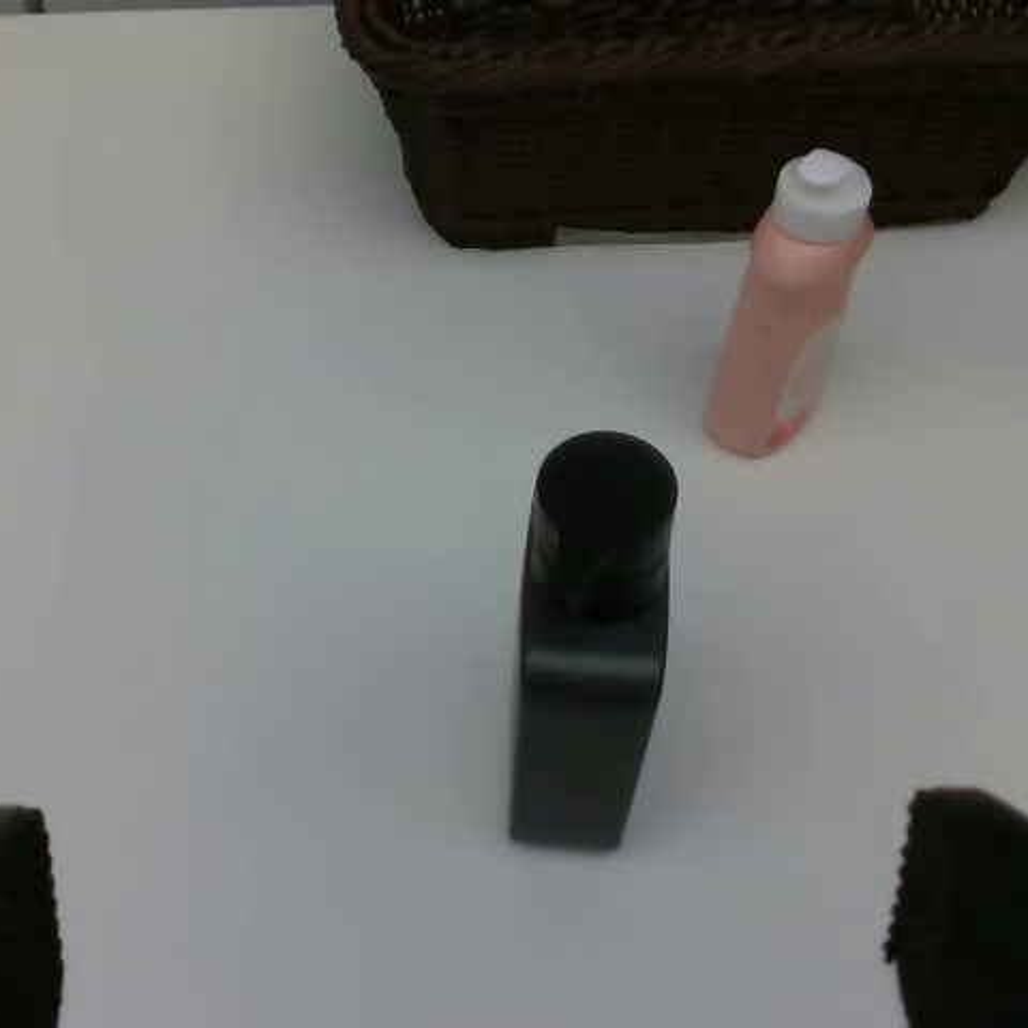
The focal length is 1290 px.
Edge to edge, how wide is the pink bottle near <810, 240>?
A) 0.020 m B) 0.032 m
B
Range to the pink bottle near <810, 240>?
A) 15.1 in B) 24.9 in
A
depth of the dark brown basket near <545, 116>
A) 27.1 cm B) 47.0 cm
B
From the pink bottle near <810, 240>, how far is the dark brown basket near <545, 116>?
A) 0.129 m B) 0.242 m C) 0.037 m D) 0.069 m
A
